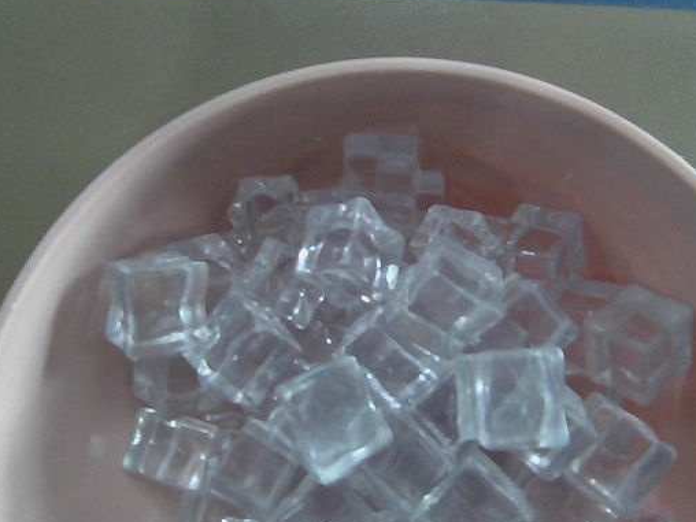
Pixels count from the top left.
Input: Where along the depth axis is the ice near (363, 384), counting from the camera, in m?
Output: 0.159 m
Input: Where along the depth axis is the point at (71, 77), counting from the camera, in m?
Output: 0.252 m
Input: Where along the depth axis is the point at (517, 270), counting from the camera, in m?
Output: 0.189 m
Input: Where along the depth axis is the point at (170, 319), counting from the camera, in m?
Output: 0.175 m
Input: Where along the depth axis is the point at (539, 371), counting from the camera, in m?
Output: 0.153 m
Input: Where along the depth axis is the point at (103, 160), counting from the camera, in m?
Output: 0.250 m
